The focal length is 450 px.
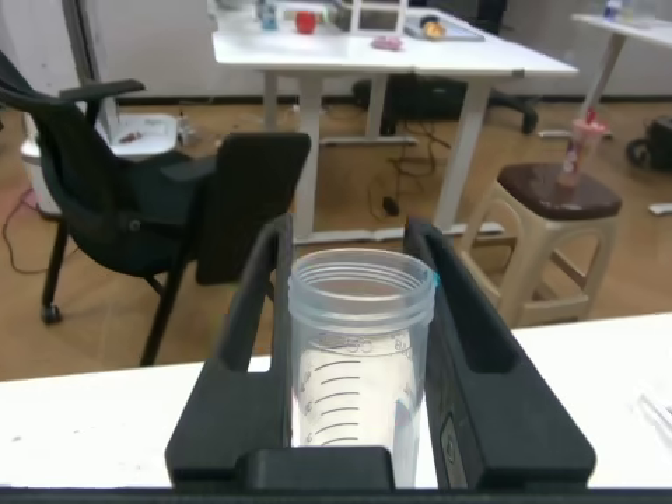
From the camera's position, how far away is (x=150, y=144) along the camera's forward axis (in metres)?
1.709

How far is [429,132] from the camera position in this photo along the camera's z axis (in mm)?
2885

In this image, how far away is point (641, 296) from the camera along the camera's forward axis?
5.729ft

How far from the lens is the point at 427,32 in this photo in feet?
5.570

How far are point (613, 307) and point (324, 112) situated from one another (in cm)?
204.0

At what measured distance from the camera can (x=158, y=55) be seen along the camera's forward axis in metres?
2.746

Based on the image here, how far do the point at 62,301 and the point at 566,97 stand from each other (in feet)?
12.312

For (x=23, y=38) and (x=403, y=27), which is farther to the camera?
(x=403, y=27)

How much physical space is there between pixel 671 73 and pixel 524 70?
323.4 centimetres

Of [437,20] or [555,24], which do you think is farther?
[555,24]

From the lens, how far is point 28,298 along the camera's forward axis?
4.631ft

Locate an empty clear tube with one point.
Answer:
(359, 371)

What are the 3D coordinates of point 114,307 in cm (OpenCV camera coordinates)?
(-71.9, 17.9, 142.3)

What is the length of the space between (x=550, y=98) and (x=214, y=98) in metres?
2.570

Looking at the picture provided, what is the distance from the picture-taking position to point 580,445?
0.263 ft

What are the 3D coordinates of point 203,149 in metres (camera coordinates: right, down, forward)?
(-0.722, -0.560, 2.422)

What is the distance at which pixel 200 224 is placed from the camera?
89.3 cm

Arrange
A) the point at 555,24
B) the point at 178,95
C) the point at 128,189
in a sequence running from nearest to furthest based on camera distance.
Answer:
the point at 128,189, the point at 178,95, the point at 555,24
